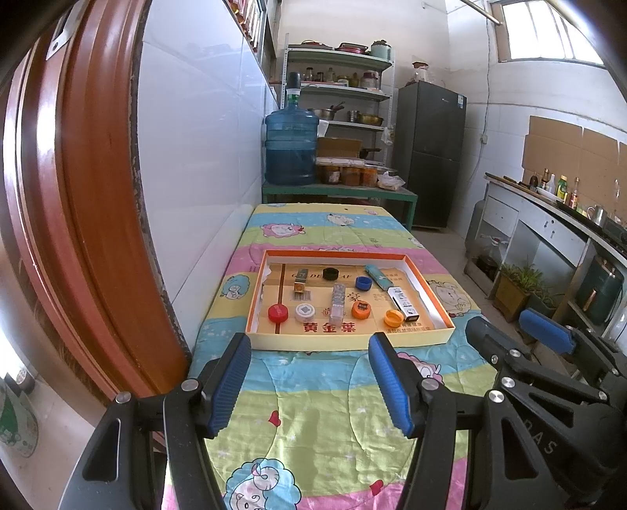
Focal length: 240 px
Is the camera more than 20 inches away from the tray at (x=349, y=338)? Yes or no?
No
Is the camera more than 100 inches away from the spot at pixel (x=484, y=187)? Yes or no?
No
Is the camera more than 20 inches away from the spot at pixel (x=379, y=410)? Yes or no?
No
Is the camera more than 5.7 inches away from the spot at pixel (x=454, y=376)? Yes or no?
Yes
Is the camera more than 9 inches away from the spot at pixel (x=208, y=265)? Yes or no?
Yes
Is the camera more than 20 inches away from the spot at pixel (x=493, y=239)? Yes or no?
Yes
